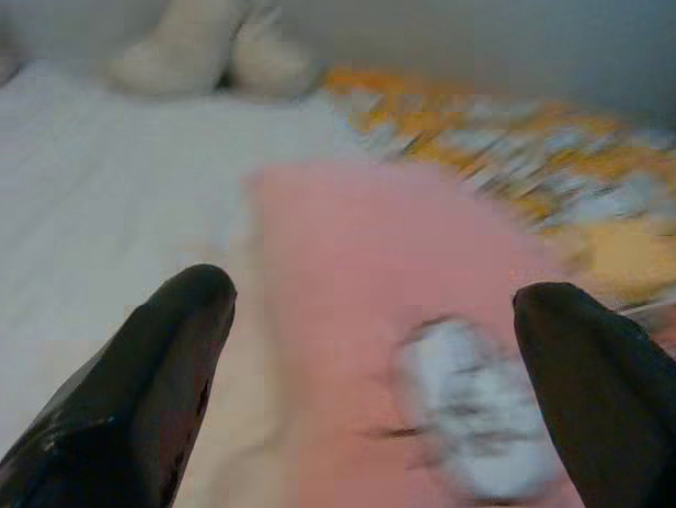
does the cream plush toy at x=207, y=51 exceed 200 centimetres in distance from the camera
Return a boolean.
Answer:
false
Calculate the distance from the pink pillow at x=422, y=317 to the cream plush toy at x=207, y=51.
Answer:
92.4 centimetres
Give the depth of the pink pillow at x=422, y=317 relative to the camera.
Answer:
22.6 centimetres
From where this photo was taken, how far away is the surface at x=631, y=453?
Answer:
6.5 centimetres
